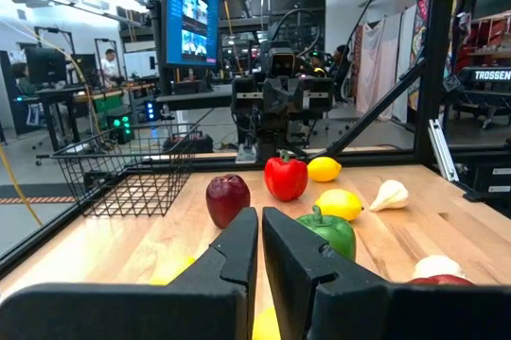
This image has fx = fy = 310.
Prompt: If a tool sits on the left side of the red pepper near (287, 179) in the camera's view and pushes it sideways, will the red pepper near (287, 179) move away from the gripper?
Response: yes

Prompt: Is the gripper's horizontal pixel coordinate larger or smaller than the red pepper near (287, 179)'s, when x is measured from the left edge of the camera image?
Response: smaller

